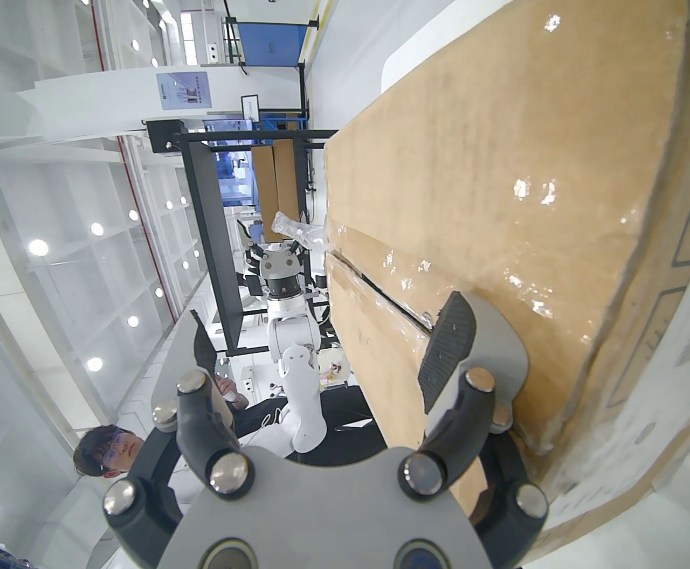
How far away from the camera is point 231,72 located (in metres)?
3.194

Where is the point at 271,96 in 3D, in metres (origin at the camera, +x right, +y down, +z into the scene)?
(-0.912, -2.520, 3.349)

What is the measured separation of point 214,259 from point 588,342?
913 mm

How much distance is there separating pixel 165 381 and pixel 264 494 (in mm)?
51

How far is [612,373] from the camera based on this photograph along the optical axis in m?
0.064

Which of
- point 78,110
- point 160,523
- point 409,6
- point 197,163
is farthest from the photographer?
point 78,110

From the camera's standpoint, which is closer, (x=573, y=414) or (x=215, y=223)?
(x=573, y=414)

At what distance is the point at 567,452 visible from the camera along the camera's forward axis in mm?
74

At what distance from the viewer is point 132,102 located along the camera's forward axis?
3.125m

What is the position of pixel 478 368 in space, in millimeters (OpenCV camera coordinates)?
(38, 23, 72)

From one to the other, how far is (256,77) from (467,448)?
172.73 inches

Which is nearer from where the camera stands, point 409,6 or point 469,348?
point 469,348

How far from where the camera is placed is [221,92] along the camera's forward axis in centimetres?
325.3

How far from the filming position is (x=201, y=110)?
329.4cm

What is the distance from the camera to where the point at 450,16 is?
0.282m

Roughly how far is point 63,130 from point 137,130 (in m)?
0.984

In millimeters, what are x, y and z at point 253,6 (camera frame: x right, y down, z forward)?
(-901, -2922, 2464)

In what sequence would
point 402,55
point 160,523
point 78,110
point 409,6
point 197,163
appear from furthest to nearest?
point 78,110 → point 409,6 → point 197,163 → point 402,55 → point 160,523

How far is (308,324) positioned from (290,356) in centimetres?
6.3

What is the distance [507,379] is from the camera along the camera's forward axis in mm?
75

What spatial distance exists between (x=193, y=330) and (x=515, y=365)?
0.359ft

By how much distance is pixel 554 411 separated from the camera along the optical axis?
2.98 inches

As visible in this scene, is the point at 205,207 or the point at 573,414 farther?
the point at 205,207
